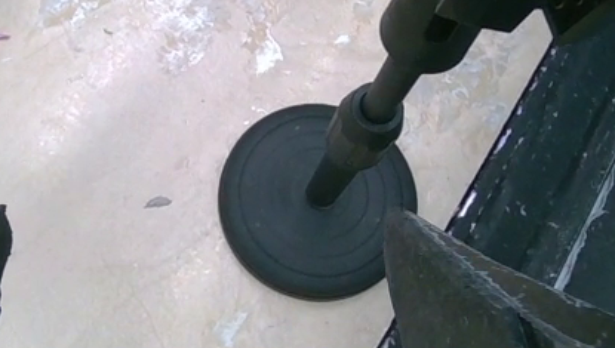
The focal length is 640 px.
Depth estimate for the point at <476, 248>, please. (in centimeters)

36.9 cm

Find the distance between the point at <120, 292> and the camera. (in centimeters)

33.9 cm

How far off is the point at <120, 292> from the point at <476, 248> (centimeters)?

19.6 cm

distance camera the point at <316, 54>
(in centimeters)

38.9 cm

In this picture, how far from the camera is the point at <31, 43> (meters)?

0.367 m

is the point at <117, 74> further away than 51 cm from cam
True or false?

False

